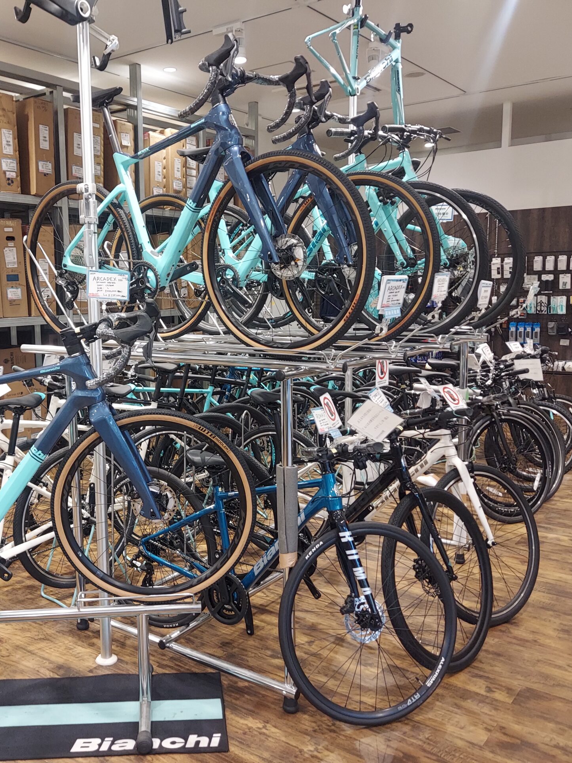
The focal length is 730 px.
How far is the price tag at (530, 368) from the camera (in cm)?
475.0
